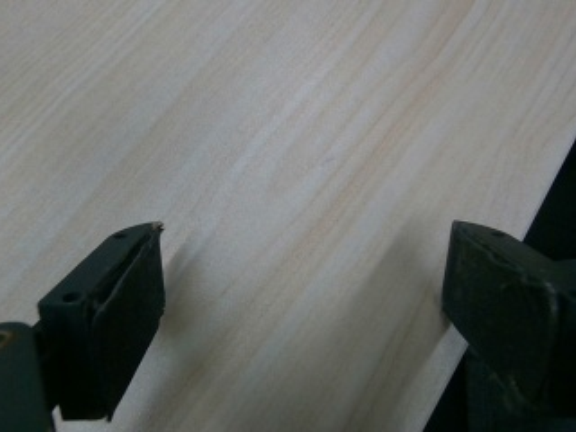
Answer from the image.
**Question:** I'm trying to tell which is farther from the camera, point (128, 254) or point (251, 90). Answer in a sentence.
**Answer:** It would be point (251, 90).

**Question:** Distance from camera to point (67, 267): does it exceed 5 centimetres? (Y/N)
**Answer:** Y

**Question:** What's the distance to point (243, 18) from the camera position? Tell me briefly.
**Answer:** Estimated at 13.4 centimetres.

